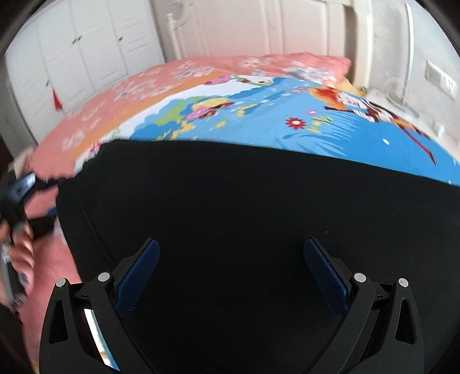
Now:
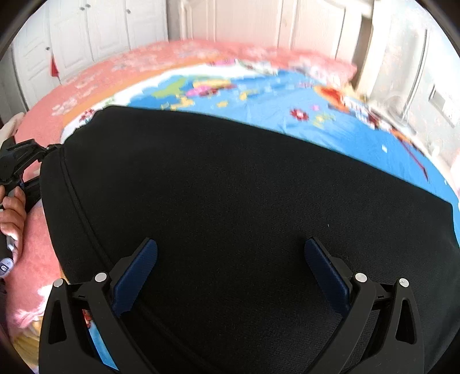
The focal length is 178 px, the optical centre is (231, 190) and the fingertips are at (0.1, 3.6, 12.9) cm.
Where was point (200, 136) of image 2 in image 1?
[197, 162]
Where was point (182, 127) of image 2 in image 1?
[180, 155]
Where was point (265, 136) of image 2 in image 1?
[260, 153]
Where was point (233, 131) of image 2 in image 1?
[229, 153]
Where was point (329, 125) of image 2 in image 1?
[327, 128]
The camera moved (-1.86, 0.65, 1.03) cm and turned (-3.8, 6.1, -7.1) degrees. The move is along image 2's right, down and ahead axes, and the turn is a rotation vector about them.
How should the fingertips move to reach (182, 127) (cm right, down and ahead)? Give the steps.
In image 1: (180, 155)
Lens distortion: too large to triangulate
Estimated depth: about 18.4 cm
Right of the camera: about -5.5 cm
Down from the camera: about -7.0 cm
Offset = (right, down, depth) - fingertips = (-5.5, -7.0, 18.4) - (0.1, 3.6, 12.9) = (-5.6, -10.6, 5.5) cm
Between the fingers? no
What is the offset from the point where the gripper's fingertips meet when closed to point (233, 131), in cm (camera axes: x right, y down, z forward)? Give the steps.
In image 1: (229, 153)
Lens distortion: small
With the camera's turn undone = (229, 153) rotated by (3.8, -6.1, 7.1) degrees = (215, 139)
Parallax in x = 215 - 233 = -18 px
Pixels from centre = 215 - 231 = -16 px
Depth = (focal length * move right - pixels from centre * move ahead) / parallax = (178 * (-1.86) - (-16) * 1.03) / (-18) = (-331.08 - (-16.48)) / (-18) = -314.6 / (-18) = 17.5 cm
Right of the camera: about 0.2 cm
Down from the camera: about -6.0 cm
Offset = (right, down, depth) - fingertips = (0.2, -6.0, 17.5) - (0.1, 3.6, 12.9) = (0.1, -9.6, 4.6) cm
Between the fingers? no
